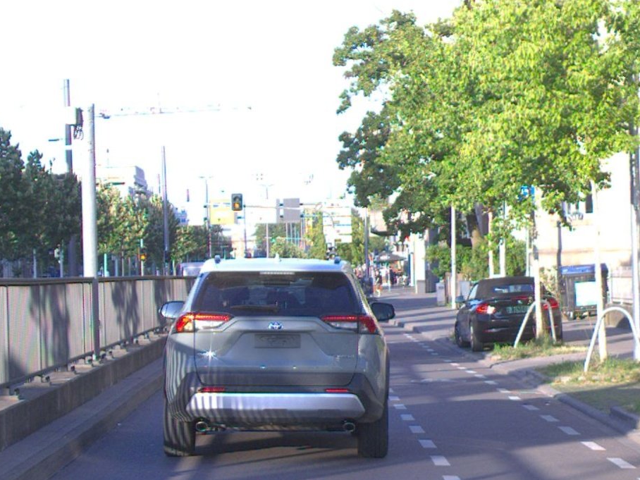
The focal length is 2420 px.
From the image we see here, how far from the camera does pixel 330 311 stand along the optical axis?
18.8 m

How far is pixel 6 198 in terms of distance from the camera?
6865 centimetres

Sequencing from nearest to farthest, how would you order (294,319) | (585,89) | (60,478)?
(60,478) < (294,319) < (585,89)

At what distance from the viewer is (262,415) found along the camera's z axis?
18.6 metres

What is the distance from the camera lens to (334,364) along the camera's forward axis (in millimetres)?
18707

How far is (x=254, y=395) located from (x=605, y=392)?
1203 centimetres

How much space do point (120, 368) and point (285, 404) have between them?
28.5ft

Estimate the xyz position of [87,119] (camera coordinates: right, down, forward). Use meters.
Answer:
(-2.74, -1.41, 28.49)

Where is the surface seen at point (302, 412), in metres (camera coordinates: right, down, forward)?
(-0.14, 1.32, 18.61)

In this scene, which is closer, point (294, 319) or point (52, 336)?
point (294, 319)

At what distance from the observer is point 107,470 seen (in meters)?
18.6

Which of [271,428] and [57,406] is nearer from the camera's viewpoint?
[271,428]

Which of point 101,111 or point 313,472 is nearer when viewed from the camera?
point 313,472

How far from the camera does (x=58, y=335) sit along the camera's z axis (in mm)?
22511

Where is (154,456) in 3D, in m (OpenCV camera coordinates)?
(-1.36, 1.76, 19.75)

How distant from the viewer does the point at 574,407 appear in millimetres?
27844

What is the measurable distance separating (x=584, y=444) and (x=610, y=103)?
39.2 feet

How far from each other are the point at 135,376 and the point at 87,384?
5445 mm

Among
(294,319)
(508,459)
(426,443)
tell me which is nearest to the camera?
(294,319)

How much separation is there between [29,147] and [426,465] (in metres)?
60.7

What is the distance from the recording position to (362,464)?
63.8ft

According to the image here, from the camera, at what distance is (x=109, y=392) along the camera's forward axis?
2561 centimetres

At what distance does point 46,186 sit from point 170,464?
59934 mm
